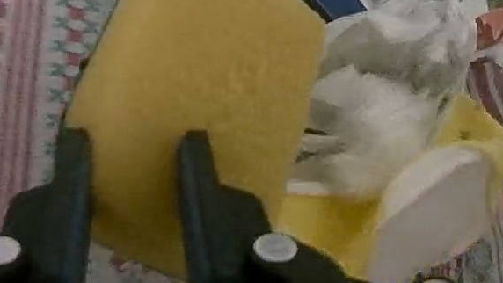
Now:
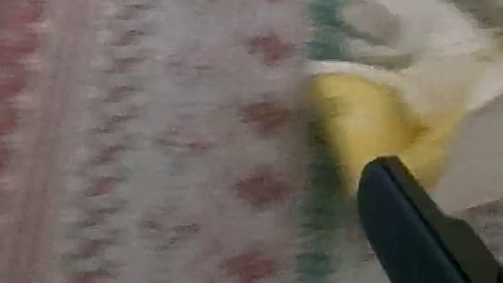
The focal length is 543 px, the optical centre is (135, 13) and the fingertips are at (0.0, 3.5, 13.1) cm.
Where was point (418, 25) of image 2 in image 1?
[347, 106]
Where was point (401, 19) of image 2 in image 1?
[331, 104]
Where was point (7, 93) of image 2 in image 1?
out of view
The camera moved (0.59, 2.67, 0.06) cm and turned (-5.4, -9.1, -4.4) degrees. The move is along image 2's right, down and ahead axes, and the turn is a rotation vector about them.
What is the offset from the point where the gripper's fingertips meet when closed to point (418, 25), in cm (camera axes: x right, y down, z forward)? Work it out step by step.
Match in image 1: (347, 106)
Lens distortion: too large to triangulate
Estimated depth ≈ 17.9 cm
Right of the camera ≈ 10.3 cm
Down from the camera ≈ 0.5 cm
From the fingertips = (right, down, depth) - fingertips = (10.3, 0.5, 17.9) - (0.0, 3.5, 13.1) = (10.3, -3.0, 4.8) cm
Would the fingertips close on that exact spot? no
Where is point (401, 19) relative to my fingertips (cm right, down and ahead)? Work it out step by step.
Match in image 1: (331, 104)
Lens distortion: too large to triangulate
Estimated depth ≈ 18.6 cm
Right of the camera ≈ 10.0 cm
Down from the camera ≈ 0.2 cm
From the fingertips = (right, down, depth) - fingertips = (10.0, 0.2, 18.6) - (0.0, 3.5, 13.1) = (10.0, -3.3, 5.5) cm
Would the fingertips close on that exact spot? no
